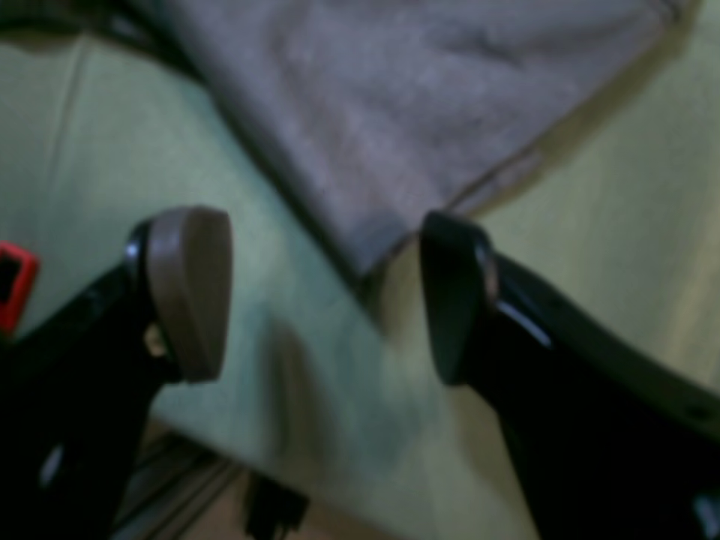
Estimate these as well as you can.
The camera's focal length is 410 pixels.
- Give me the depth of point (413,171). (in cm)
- about 14.5 cm
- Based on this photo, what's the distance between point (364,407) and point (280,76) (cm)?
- about 12.2 cm
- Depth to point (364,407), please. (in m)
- about 0.143 m
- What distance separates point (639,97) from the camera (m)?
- about 0.137 m
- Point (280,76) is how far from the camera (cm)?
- about 14.8 cm
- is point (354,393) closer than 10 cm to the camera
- no
